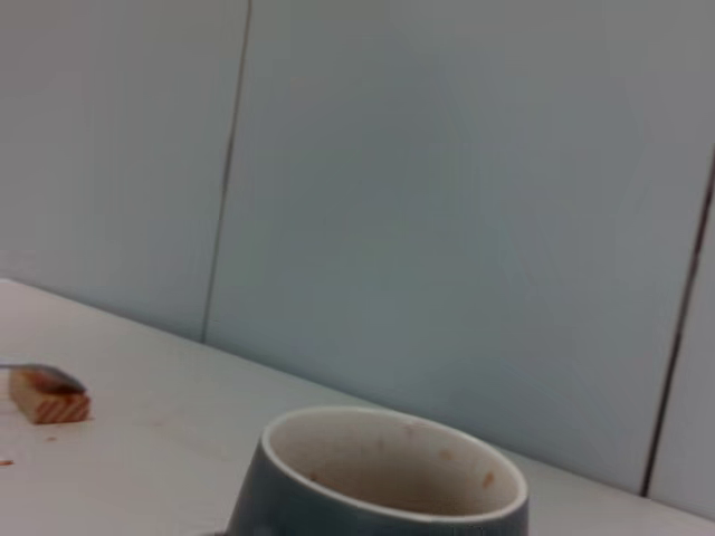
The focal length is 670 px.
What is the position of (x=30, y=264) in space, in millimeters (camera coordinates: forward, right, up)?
(750, -367, 6)

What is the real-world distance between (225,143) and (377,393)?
0.904ft

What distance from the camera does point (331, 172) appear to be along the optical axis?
0.59 meters

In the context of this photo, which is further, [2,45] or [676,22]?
[2,45]

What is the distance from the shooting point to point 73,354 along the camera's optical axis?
1.780 ft

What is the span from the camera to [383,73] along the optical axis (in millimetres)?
574

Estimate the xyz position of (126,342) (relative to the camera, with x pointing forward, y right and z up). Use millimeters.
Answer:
(606, -212, -65)

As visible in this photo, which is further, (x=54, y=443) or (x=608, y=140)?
(x=608, y=140)

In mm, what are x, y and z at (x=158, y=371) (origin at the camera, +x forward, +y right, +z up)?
(542, -165, -81)

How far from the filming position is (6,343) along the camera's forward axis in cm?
53.9

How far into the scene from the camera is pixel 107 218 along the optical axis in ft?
2.31

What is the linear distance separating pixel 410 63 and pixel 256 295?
248 millimetres

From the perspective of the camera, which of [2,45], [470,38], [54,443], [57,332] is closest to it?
[54,443]

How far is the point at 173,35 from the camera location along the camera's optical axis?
0.67 metres

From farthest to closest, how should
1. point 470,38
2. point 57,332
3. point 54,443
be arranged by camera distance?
point 57,332 > point 470,38 > point 54,443

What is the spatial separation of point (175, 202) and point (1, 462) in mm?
363

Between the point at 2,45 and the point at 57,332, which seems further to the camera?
the point at 2,45

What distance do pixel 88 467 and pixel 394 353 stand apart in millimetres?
271

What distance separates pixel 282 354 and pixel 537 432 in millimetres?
234

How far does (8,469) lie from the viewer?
0.34 metres

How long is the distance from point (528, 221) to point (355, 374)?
0.19 metres

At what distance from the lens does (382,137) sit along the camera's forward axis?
0.57m

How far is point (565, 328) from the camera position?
1.650 feet
